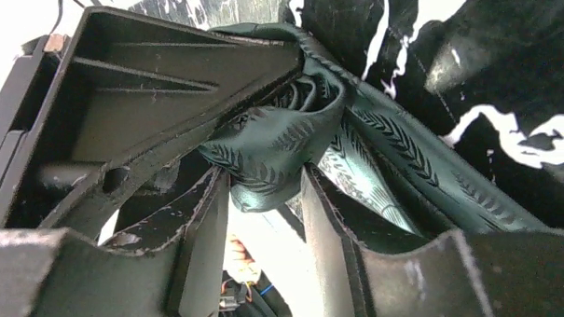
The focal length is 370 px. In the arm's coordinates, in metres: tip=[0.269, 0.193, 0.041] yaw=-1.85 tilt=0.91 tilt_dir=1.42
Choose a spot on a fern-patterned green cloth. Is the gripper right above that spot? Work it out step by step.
Fern-patterned green cloth: at (331, 121)
Where the gripper would land: (330, 122)
Error right in the picture ≈ 0.011 m
Error up in the picture ≈ 0.025 m
Picture right, in the arm's axes = (cos(yaw), sin(yaw)) = (cos(-1.85), sin(-1.85)) = (-0.276, -0.961)
Picture up, in the arm's axes = (-sin(yaw), cos(yaw)) = (0.961, -0.276)
Move = error right * picture right + error up * picture up = 0.011 * (-0.276, -0.961) + 0.025 * (0.961, -0.276) = (0.021, -0.017) m
Goal = tip + move = (0.269, 0.193) + (0.021, -0.017) = (0.290, 0.176) m
Length of the move = sqrt(0.021^2 + (-0.017)^2) = 0.027 m
Lined up (within 0.02 m)? 0.027 >= 0.02, so no
